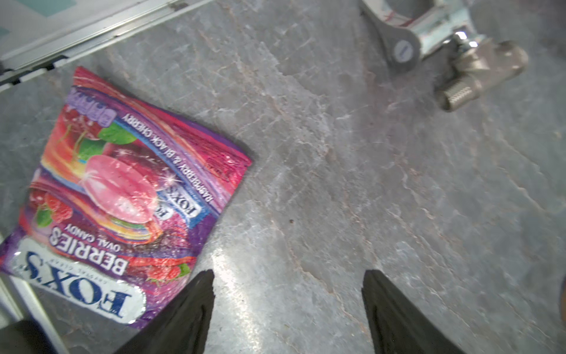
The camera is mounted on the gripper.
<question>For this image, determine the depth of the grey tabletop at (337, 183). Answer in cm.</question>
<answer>approximately 16.8 cm</answer>
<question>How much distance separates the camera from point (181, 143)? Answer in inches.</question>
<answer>approximately 5.5 in</answer>
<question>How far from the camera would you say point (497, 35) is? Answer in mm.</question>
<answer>approximately 165 mm</answer>
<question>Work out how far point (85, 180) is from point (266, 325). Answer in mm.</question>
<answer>approximately 174 mm</answer>
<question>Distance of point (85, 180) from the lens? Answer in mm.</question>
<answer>approximately 130 mm</answer>
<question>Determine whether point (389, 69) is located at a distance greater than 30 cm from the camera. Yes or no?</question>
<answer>no</answer>
